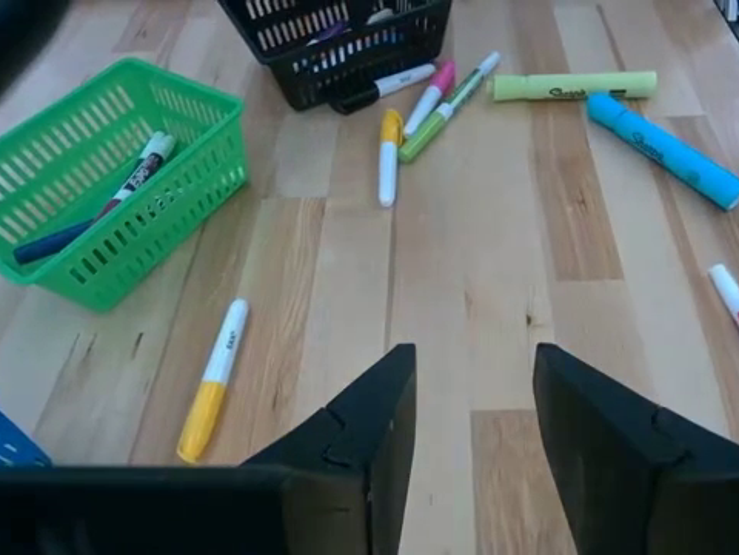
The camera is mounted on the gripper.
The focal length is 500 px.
Would the centre of the photo get closer to the green basket located at column 34, row 185 if the green basket located at column 34, row 185 were nudged slightly leftward?
No.
If the camera rolled a half turn around its lens axis, which side of the image would the green basket located at column 34, row 185 be on, left or right?
Right.
